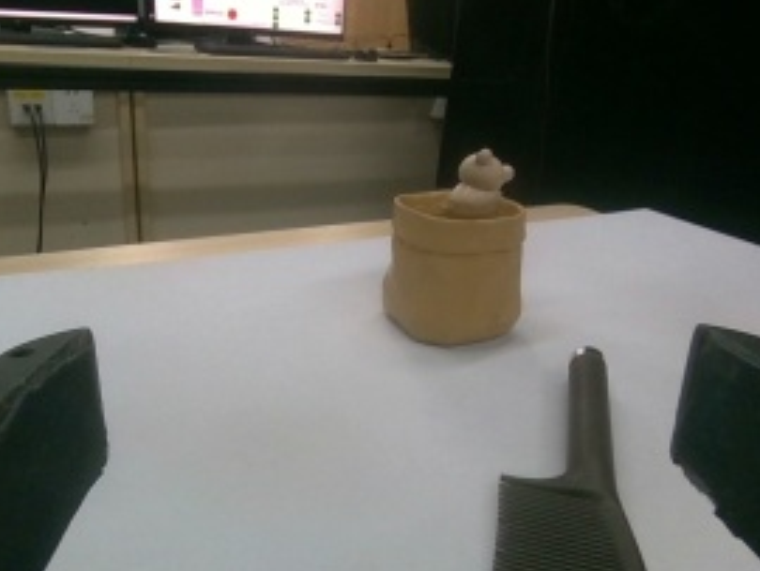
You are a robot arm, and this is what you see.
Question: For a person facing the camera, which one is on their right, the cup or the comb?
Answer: the cup

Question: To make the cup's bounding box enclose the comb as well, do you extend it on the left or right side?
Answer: right

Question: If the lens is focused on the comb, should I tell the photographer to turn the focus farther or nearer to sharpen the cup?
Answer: farther

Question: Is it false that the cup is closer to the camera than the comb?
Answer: yes

